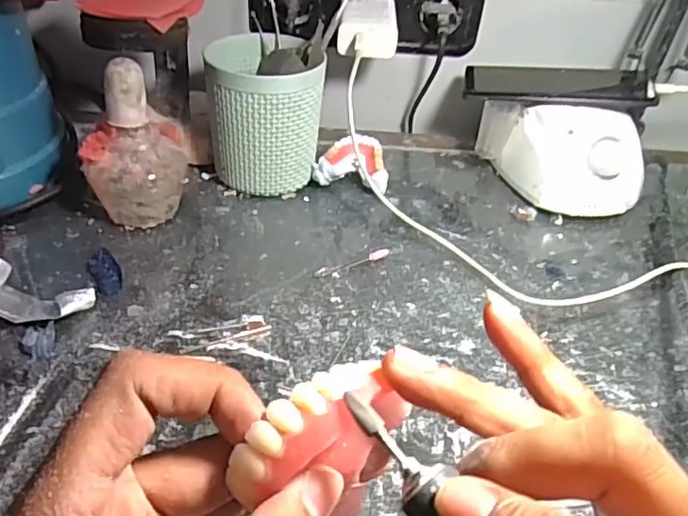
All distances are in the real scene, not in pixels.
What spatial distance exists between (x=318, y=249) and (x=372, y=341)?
4.10 inches

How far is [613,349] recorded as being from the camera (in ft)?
1.32

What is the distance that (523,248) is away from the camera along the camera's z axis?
0.49 m

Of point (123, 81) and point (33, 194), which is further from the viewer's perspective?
point (33, 194)

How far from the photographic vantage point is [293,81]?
0.45 metres

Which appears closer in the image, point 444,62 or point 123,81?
point 123,81

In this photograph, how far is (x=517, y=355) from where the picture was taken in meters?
0.19

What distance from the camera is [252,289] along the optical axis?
0.42 meters

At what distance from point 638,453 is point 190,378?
4.38 inches

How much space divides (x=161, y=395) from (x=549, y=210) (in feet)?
1.44

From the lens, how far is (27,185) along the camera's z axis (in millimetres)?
458

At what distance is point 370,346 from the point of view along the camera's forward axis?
0.38 meters

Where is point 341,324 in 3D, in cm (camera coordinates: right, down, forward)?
(-0.2, 4.4, 39.7)

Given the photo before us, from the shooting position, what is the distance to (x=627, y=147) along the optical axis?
0.52m

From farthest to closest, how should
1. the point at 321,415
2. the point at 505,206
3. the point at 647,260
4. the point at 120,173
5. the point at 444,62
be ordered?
the point at 444,62, the point at 505,206, the point at 647,260, the point at 120,173, the point at 321,415

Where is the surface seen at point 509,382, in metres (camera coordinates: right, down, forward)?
(0.103, 0.078, 0.370)

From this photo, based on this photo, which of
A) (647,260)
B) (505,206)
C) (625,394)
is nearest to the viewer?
(625,394)

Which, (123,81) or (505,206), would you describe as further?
(505,206)

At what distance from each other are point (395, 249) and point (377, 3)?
238 mm

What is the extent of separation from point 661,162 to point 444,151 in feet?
0.67

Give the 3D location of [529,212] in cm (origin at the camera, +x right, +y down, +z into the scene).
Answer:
(16.0, -3.9, 51.9)

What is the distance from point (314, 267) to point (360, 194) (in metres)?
0.11

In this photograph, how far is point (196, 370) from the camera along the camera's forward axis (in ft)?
0.53
